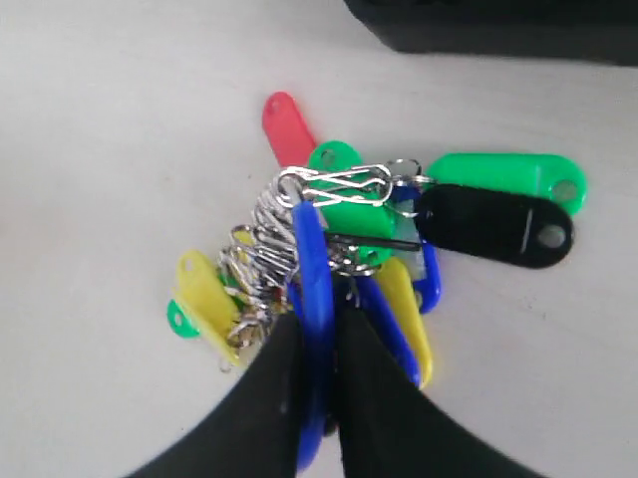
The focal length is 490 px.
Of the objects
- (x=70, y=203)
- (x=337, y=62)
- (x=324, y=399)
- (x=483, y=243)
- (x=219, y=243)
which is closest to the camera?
(x=324, y=399)

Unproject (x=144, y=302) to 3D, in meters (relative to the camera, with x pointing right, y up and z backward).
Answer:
(-0.094, -0.046, -0.268)

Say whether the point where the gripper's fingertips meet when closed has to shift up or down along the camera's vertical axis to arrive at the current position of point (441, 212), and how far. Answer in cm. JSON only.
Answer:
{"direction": "up", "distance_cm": 3.4}

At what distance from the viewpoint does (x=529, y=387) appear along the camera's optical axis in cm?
14.8

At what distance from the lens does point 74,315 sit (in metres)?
0.31

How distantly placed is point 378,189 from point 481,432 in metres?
0.08

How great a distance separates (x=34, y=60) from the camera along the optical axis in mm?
404

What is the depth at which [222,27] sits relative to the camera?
0.857 feet

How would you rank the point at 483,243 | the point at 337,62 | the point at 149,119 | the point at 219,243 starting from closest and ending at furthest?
the point at 483,243 → the point at 337,62 → the point at 219,243 → the point at 149,119

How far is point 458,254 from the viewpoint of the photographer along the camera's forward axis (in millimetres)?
166

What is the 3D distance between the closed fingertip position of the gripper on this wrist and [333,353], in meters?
0.02

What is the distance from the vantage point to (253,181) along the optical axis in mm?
230

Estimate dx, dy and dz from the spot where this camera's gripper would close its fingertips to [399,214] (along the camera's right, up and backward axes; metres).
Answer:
(0.028, 0.033, -0.043)

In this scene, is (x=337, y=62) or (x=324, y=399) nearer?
(x=324, y=399)

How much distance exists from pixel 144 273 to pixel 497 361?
0.19 m

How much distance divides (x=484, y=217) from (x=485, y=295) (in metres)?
0.03

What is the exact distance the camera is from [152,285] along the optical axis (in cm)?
26.6

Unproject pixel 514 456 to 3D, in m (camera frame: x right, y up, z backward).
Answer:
(0.059, -0.071, -0.148)

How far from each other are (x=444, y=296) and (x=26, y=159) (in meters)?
0.35

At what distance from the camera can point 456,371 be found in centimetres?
16.2

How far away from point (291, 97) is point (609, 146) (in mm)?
130

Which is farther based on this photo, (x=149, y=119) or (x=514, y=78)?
(x=149, y=119)

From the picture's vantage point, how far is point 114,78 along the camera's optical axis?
32.3 centimetres

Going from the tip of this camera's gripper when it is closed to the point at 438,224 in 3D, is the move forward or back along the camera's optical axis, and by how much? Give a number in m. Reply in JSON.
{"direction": "forward", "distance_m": 0.039}

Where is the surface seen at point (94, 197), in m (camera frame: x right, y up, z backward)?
(-0.143, 0.013, -0.316)

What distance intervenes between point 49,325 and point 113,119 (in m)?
0.14

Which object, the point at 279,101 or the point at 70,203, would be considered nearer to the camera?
the point at 279,101
